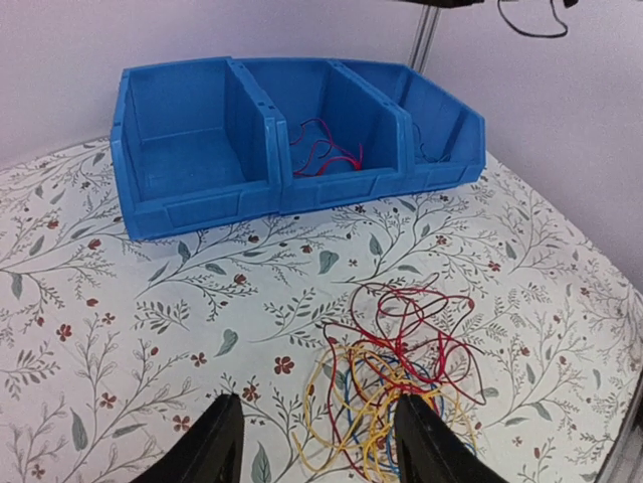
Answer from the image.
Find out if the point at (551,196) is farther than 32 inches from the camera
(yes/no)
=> no
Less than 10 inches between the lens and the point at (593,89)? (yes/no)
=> no
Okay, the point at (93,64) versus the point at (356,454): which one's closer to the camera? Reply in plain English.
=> The point at (93,64) and the point at (356,454) differ in depth, and the closer of them is the point at (356,454).
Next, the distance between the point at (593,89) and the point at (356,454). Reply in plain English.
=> The point at (593,89) and the point at (356,454) sit about 25.5 inches from each other.
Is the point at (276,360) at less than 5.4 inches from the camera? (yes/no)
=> no
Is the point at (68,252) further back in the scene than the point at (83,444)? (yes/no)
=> yes
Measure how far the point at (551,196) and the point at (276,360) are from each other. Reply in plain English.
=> Measured point to point, the point at (551,196) and the point at (276,360) are 23.7 inches apart.
